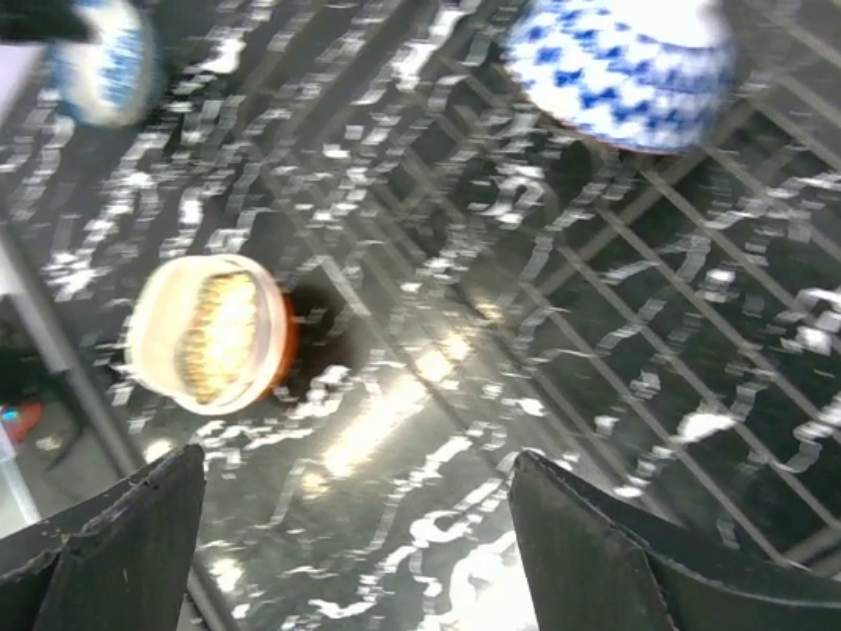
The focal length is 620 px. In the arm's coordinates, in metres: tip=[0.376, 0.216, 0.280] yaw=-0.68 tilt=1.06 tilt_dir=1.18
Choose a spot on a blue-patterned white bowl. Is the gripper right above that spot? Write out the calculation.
Blue-patterned white bowl: pixel (633, 74)
Spot straight below the gripper: (552, 457)
Error right in the image ≈ 0.063 m
Error up in the image ≈ 0.175 m
Image right, in the arm's axes = (cos(yaw), sin(yaw)) = (cos(-0.68), sin(-0.68)) = (0.778, -0.629)
Image up, in the arm's axes = (-sin(yaw), cos(yaw)) = (0.629, 0.778)
Move = error right · image right + error up · image up = 0.063 · (0.778, -0.629) + 0.175 · (0.629, 0.778) = (0.159, 0.097) m
Goal = tip + move = (0.376, 0.216) + (0.159, 0.097) = (0.535, 0.313) m
Distance to move = √(0.159² + 0.097²) = 0.186 m
Lined up (within 0.02 m)? 0.186 ≥ 0.02, so no
